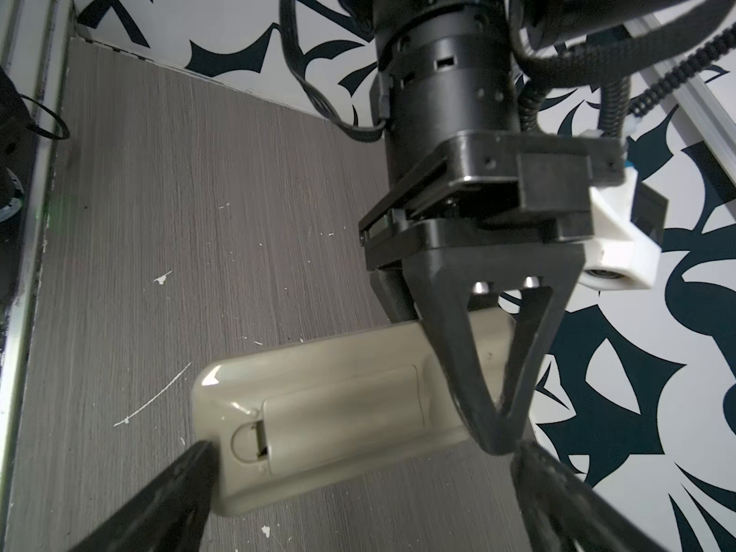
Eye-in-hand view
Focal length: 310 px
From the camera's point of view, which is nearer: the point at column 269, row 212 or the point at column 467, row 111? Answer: point at column 467, row 111
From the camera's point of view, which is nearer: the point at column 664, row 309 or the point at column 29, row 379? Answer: point at column 29, row 379
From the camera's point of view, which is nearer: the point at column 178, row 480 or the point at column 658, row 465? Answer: point at column 178, row 480
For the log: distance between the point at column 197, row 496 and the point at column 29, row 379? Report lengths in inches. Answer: 12.5
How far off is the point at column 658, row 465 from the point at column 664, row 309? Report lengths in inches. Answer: 9.0
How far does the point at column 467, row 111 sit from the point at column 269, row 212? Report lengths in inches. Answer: 15.8
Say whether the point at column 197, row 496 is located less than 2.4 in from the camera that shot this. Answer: no
